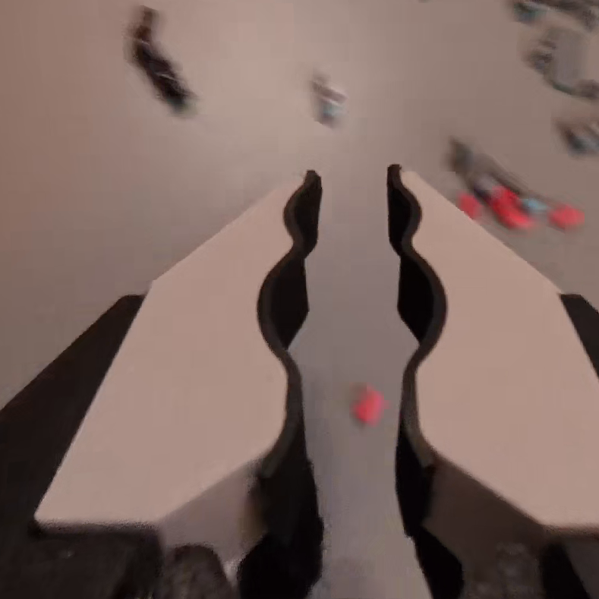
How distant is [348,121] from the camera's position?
0.741 ft

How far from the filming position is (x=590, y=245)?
233mm

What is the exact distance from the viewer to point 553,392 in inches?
3.03

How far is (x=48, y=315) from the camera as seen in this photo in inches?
7.63

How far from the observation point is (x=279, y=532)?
191 mm

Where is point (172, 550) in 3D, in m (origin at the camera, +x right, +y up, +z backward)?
(-0.012, -0.025, -0.068)

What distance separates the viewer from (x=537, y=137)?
0.786 feet

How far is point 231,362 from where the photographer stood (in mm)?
84

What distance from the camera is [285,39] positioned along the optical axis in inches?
8.99

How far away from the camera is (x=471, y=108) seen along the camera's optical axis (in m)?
0.24
